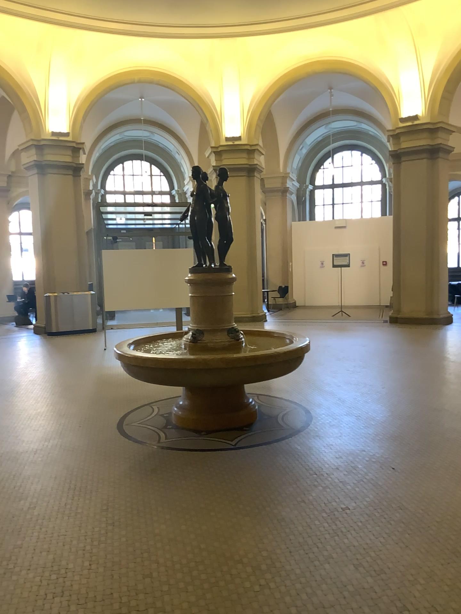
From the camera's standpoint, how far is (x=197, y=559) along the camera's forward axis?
8.85 ft

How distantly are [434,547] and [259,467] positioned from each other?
4.68ft

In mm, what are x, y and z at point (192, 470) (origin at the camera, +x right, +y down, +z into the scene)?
(-283, 1286, 3850)

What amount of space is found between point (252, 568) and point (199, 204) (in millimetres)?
3296

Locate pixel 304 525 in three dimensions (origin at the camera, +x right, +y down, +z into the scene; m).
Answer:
(0.44, 1.33, 3.00)

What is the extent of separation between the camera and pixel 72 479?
12.2 feet

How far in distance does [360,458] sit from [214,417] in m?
1.46

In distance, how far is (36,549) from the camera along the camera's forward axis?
2832 millimetres

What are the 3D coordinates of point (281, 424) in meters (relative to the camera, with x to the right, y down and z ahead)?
(0.49, 1.18, 4.84)

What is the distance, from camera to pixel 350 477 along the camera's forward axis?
364cm

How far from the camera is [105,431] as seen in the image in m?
4.77

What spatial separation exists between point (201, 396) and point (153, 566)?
229cm

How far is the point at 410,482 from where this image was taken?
11.6 feet

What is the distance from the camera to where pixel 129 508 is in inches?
128

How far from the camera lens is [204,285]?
4.95 metres

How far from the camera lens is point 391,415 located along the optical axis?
193 inches
